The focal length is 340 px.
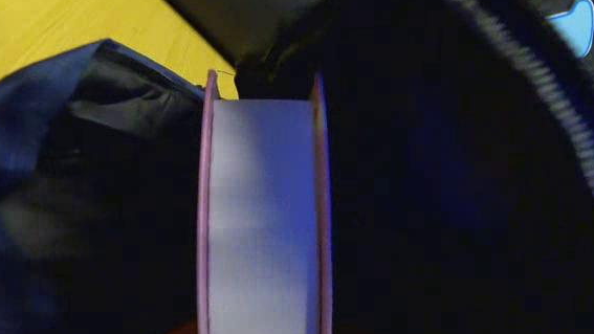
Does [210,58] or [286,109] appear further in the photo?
[210,58]

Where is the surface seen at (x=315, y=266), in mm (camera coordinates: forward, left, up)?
(82, -5, -29)

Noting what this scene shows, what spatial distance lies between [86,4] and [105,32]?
0.043m

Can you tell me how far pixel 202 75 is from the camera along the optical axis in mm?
410

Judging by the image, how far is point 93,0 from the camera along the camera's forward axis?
25.9 centimetres

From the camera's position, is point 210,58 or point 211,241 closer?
point 211,241

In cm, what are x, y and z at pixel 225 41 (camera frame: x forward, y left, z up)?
(41.8, 9.4, 19.4)

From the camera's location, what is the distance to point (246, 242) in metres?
0.082

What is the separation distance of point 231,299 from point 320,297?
0.075 ft

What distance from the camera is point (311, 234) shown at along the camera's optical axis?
0.085 m

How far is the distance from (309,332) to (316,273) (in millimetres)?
18

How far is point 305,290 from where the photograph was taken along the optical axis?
80mm

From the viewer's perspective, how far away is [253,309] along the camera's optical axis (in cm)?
7.8

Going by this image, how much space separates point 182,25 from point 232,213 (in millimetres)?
394

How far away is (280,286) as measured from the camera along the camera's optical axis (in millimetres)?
80

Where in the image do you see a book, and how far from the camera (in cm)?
(263, 264), 8.1 cm

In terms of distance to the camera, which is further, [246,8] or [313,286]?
[246,8]

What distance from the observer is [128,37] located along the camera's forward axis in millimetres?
301
